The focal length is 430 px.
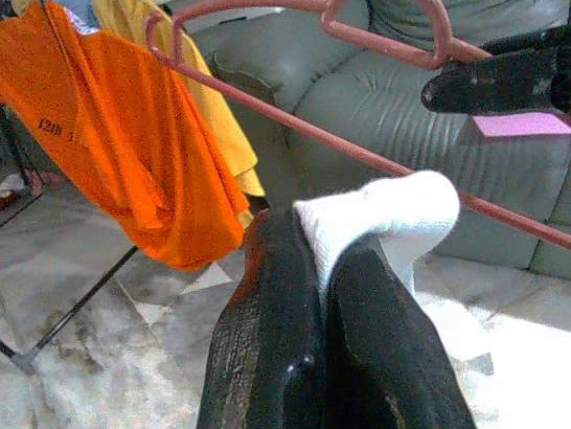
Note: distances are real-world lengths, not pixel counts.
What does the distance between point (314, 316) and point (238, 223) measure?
0.777 m

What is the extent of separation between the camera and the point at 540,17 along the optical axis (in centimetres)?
107.7

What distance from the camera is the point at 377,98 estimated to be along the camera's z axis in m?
0.912

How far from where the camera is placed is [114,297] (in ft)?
3.743

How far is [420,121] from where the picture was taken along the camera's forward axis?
832mm

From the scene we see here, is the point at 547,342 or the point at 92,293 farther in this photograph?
the point at 92,293

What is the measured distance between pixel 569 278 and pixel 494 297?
0.157m

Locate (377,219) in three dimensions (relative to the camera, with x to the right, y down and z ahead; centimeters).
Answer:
(1.7, 0.1, 8.0)

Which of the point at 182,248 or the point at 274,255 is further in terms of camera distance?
the point at 182,248

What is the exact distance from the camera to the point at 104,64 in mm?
668

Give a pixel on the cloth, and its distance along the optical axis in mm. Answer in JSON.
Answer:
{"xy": [391, 216], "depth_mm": 83}

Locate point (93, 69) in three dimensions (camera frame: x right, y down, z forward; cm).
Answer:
(-31.0, -23.4, 67.1)

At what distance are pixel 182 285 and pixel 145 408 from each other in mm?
329

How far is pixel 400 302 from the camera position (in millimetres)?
64

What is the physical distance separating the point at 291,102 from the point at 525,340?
0.700 m

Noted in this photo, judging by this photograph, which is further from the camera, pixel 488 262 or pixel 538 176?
pixel 488 262

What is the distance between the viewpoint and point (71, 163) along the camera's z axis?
2.511 feet

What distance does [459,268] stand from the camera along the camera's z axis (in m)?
1.035
